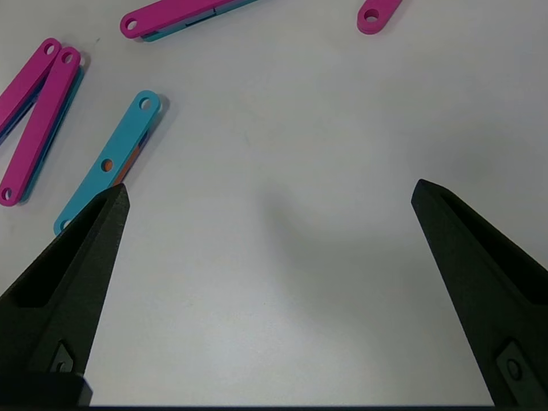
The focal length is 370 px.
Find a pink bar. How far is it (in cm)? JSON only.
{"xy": [60, 77], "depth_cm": 27.7}
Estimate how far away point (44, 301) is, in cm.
8.0
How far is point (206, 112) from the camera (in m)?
0.255
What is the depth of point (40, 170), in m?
0.282
